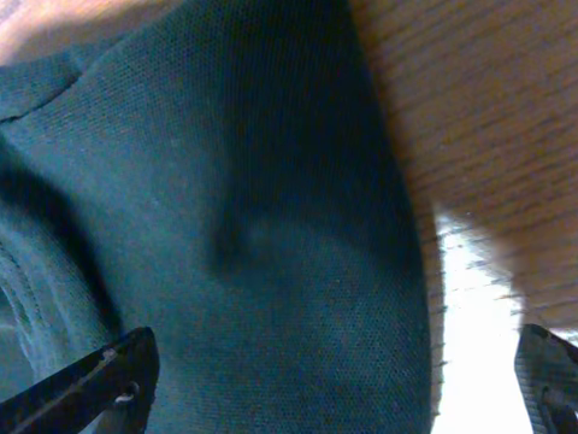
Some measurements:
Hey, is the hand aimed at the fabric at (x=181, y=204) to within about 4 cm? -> No.
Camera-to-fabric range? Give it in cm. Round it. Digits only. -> 12
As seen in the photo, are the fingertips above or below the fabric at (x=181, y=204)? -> Below.
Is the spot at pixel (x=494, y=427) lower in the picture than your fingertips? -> Yes.
